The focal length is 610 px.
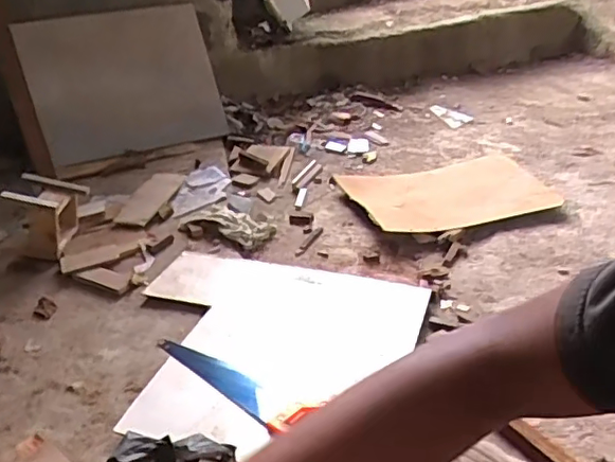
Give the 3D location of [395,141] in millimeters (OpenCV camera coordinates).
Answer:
(294, -300, 2042)

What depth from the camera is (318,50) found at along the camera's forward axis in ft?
8.300

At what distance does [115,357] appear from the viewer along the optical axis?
3.976 ft

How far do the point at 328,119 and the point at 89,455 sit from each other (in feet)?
4.951

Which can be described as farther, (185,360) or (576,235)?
(576,235)

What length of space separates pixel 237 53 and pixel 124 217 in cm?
109.3

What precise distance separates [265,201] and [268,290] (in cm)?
45.2

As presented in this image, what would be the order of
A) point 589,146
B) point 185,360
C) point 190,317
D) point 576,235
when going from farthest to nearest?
point 589,146, point 576,235, point 190,317, point 185,360

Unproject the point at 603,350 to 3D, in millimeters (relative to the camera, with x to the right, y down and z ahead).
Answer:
(159, 64, 321)

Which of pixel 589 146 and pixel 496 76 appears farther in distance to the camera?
pixel 496 76

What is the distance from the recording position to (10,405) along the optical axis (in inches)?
44.32

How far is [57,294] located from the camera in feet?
4.593

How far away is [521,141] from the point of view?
1988 millimetres

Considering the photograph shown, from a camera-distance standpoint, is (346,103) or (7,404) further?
(346,103)

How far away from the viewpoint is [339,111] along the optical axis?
7.458 ft

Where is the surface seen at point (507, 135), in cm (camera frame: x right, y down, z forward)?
(68.0, -32.6, 205.4)

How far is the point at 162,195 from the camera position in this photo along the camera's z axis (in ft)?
5.577

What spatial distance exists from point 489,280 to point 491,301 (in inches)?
3.17

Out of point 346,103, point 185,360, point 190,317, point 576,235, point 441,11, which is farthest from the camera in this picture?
point 441,11

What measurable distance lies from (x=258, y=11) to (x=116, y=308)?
1611 mm

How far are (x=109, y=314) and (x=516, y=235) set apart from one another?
0.973m

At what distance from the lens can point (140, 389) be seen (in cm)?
111.8

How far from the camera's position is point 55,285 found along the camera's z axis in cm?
142.1
